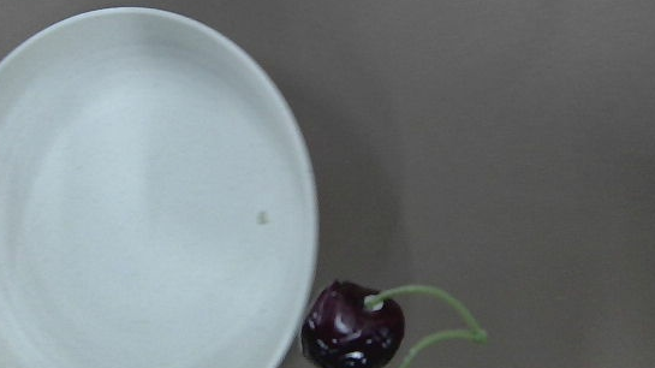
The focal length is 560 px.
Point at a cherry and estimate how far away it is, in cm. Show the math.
Location: (350, 338)
Endpoints: (310, 309), (394, 354)
Apparent size = √((394 - 310)² + (354 - 309)²) = 95 px
Physical size ≈ 2.7 cm
Depth = focal length · physical size / apparent size = 560 · 2.7 / 95 = 15.9 cm
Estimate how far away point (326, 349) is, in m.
0.161
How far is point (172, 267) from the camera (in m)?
0.272
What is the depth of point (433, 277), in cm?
24.3
